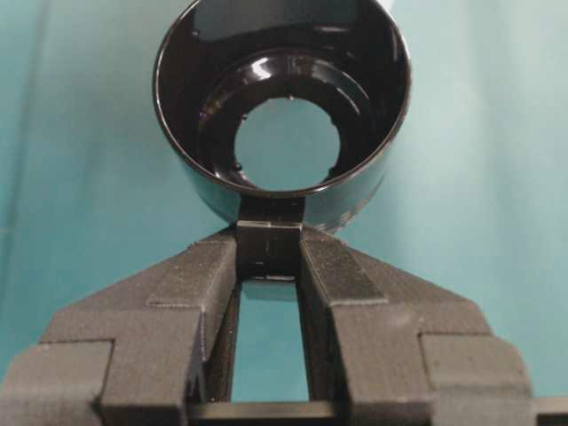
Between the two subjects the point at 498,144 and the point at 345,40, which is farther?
the point at 498,144

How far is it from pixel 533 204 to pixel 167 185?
0.544 ft

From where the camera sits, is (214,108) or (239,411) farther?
(214,108)

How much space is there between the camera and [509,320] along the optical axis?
9.07 inches

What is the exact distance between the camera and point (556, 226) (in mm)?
244

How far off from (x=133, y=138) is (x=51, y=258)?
2.71 inches

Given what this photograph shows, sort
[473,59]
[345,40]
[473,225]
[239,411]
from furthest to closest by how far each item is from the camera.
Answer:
[473,59], [473,225], [345,40], [239,411]

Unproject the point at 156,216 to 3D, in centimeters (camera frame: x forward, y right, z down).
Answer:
(25.9, -5.4, 0.3)

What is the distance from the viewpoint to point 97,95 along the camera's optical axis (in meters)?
0.29

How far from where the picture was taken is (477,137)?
264 millimetres

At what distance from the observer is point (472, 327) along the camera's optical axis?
0.269 ft

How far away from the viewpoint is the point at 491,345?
0.255ft

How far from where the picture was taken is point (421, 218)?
250mm

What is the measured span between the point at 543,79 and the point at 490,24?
0.131 feet

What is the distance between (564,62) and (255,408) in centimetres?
26.6

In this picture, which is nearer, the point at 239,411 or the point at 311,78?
the point at 239,411

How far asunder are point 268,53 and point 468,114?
0.403 ft

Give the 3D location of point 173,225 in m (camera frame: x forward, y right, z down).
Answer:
(0.257, -0.046, 0.008)

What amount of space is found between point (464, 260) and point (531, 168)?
5.6 centimetres

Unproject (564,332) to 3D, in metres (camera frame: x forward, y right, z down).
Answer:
(0.227, 0.118, 0.050)

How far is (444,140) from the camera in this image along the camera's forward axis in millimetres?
264

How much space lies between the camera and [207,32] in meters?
0.18

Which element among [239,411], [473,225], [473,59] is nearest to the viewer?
[239,411]
